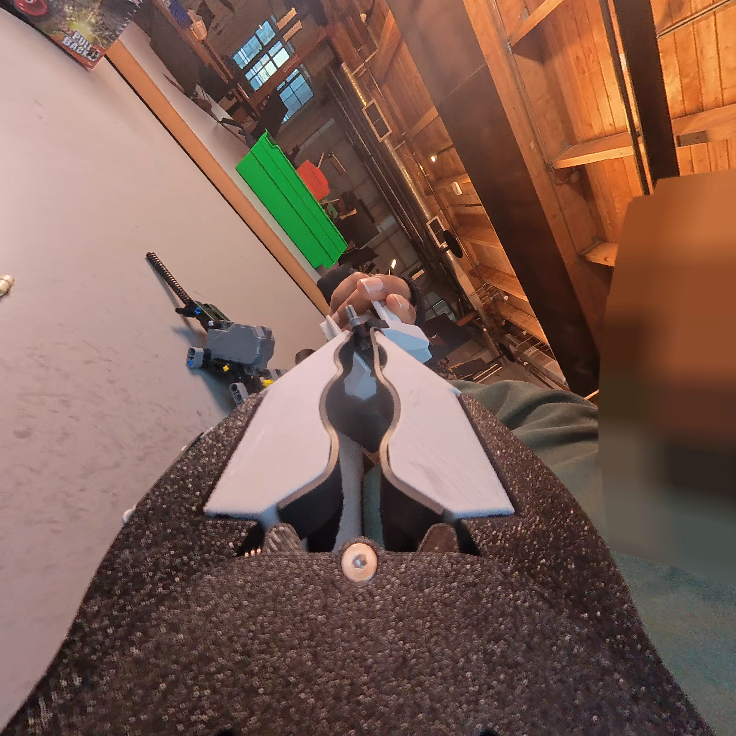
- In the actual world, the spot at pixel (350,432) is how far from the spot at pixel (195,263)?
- about 26.7 cm
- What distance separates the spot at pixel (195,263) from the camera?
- about 33.4 cm
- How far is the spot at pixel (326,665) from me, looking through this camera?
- about 4.1 cm
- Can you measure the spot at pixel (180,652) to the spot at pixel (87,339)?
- about 19.3 cm
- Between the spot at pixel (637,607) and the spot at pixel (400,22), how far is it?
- about 521.1 cm
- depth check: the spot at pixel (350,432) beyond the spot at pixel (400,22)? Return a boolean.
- false
